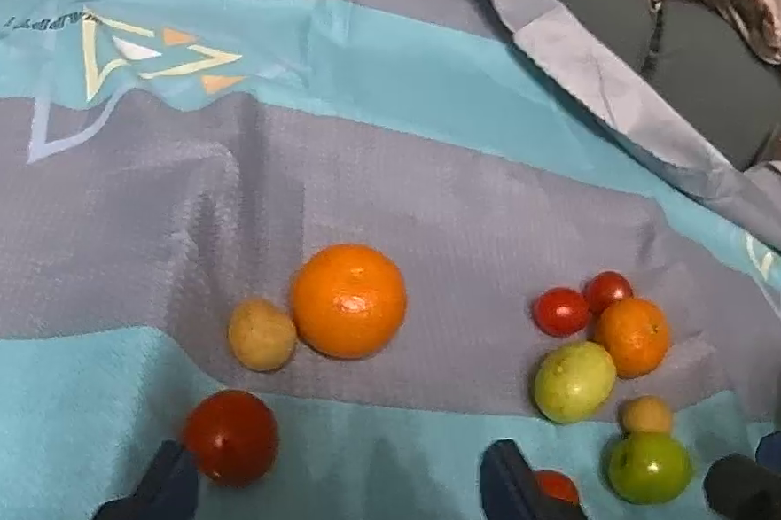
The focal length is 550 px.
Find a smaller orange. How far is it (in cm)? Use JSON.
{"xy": [634, 329], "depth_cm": 25.2}
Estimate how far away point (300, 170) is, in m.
0.284
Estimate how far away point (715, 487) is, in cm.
12.9
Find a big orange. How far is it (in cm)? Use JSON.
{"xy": [347, 293], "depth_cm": 20.6}
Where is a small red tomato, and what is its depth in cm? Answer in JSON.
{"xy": [230, 433], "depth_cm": 16.7}
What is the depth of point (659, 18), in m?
0.509
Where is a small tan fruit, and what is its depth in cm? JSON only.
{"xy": [259, 329], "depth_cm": 20.0}
